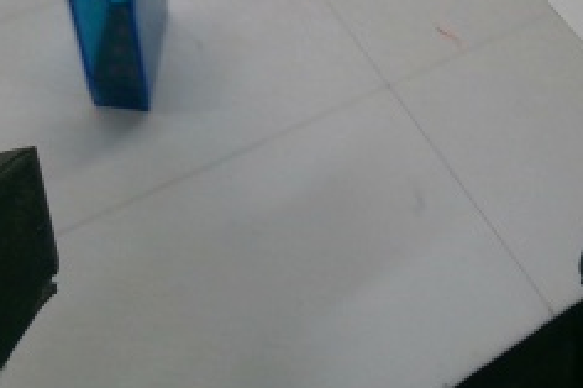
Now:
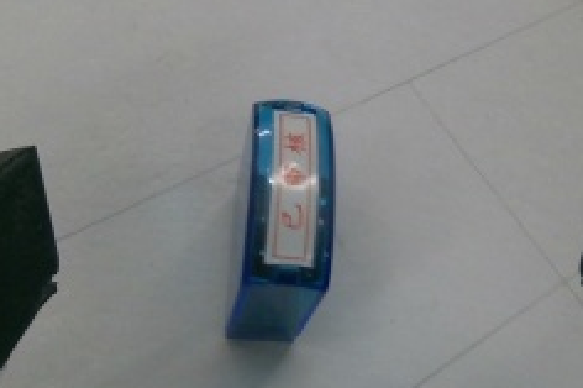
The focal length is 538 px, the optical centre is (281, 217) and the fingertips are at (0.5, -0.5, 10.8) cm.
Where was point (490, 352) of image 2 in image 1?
[314, 129]
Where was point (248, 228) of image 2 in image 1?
out of view
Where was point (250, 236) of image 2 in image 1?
out of view
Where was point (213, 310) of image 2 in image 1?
[87, 85]
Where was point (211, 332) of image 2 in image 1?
[82, 101]
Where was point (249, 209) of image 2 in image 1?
out of view
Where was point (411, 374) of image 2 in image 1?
[245, 139]
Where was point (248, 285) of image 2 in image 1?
[73, 2]
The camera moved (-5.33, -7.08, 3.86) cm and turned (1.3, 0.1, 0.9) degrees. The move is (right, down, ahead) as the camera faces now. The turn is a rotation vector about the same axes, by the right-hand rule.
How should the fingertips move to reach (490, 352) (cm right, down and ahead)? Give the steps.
In image 1: (314, 129)
Lens distortion: small
With the camera's turn undone = (314, 129) rotated by (-1.3, -0.1, -0.9) degrees = (312, 141)
Disparity in y = 141 − 352 = -211 px
Pixels from centre = 141 − 217 = -76 px
Depth = (focal length × move down − pixels from centre × move ahead) ÷ disparity = (538 × (-7.08) − (-76) × 3.86) ÷ (-211) = (-3809.04 − (-293.36)) ÷ (-211) = -3515.68 ÷ (-211) = 16.7 cm
Right of the camera = (x − centre x) × depth ÷ focal length = (490 − 281) × 16.7 ÷ 538 = 6.5 cm
Down from the camera = (y − centre y) × depth ÷ focal length = (352 − 217) × 16.7 ÷ 538 = 4.2 cm
Offset = (right, down, depth) − fingertips = (6.5, 4.2, 16.7) − (0.5, -0.5, 10.8) = (6.0, 4.7, 5.9) cm
Would closing now pinch that exact spot? no
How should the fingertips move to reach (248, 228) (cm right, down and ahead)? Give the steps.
In image 1: out of view, so can't triangulate
Depth ≈ 11.4 cm
Right of the camera = (x − centre x) × depth ÷ focal length = (248 − 281) × 11.4 ÷ 538 = -0.7 cm
Down from the camera = (y − centre y) × depth ÷ focal length = (228 − 217) × 11.4 ÷ 538 = 0.2 cm
Offset = (right, down, depth) − fingertips = (-0.7, 0.2, 11.4) − (0.5, -0.5, 10.8) = (-1.2, 0.7, 0.6) cm
Would closing now pinch that exact spot? yes
